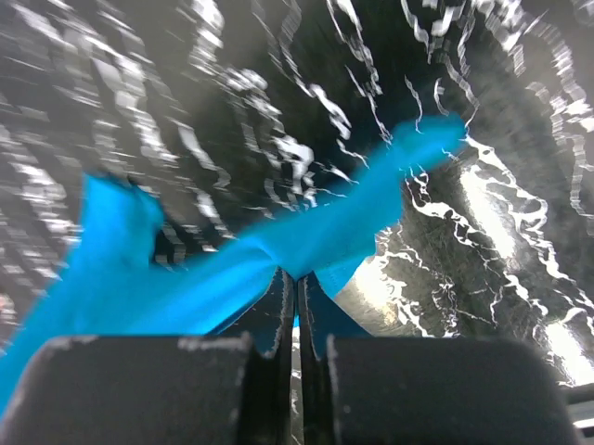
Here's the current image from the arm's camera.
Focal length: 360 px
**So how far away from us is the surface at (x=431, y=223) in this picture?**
around 33.9 cm

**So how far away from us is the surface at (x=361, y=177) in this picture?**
around 33.9 cm

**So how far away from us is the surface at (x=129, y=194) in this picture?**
around 43.4 cm

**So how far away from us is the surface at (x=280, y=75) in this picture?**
around 33.0 cm

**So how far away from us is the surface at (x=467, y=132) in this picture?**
around 30.0 cm

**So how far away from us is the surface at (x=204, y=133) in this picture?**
around 37.6 cm

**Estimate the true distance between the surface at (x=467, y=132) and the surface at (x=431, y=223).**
around 8.7 cm

